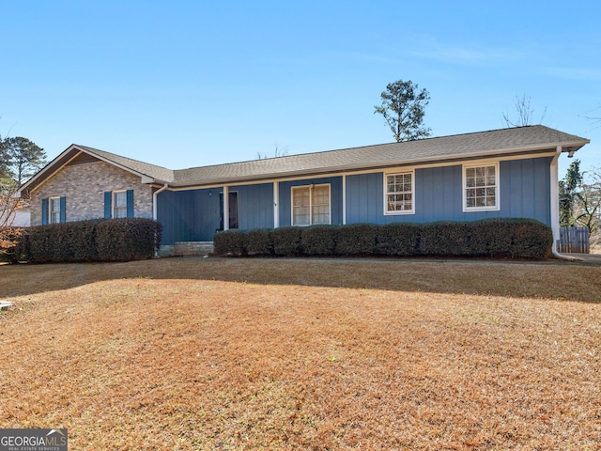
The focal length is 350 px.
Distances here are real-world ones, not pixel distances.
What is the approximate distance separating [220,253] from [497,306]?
924 centimetres

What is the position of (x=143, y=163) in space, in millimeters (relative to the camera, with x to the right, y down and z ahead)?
(-7514, -2938, 16516)

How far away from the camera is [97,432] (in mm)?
2658

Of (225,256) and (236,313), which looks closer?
(236,313)

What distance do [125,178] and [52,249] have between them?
3911 mm

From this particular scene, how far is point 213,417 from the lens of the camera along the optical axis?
2758 millimetres

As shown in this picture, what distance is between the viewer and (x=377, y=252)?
10.3m

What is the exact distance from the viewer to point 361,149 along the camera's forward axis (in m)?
14.1

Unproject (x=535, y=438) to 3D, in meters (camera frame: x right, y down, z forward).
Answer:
(1.64, 1.48, 2.41)

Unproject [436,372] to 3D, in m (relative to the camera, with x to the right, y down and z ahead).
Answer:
(1.26, 1.37, 3.22)

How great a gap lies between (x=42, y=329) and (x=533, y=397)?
5.82 m

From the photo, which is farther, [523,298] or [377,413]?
[523,298]

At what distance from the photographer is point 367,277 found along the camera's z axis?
7.12 m

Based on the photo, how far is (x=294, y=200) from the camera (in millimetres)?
13438

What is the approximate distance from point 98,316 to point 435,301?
16.6 feet

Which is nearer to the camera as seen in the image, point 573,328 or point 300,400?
point 300,400

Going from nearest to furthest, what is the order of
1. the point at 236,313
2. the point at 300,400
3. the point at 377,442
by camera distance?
1. the point at 377,442
2. the point at 300,400
3. the point at 236,313

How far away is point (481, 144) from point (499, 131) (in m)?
2.46

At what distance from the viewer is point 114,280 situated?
7.88m

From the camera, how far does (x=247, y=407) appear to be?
2.86 metres

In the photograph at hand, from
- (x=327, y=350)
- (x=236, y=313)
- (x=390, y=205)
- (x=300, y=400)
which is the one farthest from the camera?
(x=390, y=205)

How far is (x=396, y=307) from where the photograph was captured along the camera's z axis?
4973mm

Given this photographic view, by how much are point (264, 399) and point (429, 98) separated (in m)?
27.5
